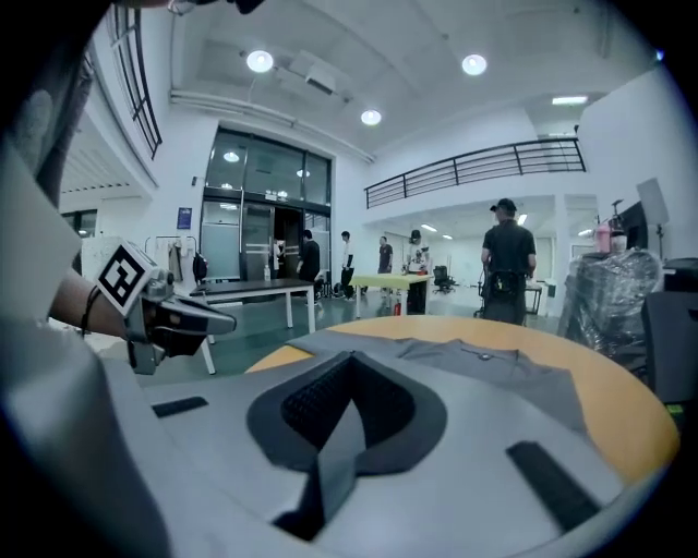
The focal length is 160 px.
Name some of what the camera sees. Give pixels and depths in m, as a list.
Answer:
- shirt (480, 359): 0.336 m

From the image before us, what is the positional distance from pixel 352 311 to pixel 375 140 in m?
5.37

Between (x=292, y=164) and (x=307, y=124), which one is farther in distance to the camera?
(x=292, y=164)

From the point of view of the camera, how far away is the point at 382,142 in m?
4.58

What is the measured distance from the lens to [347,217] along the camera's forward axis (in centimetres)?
514.7

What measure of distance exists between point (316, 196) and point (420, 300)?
164.91 inches

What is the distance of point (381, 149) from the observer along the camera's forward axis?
4.88 metres

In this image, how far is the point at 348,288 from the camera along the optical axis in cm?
458.2

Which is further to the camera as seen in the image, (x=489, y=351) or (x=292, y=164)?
(x=292, y=164)

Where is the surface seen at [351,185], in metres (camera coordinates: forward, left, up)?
(5.160, -0.002, 2.922)

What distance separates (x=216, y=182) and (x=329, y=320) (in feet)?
13.38

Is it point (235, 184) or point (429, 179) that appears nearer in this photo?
point (235, 184)

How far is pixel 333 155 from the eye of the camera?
4.62m

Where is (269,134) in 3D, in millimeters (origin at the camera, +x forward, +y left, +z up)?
(3370, 2191, 3706)

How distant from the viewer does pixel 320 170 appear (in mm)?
4796

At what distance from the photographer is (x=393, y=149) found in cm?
465.2

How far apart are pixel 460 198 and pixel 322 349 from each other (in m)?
4.29

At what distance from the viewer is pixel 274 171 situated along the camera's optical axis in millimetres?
3874
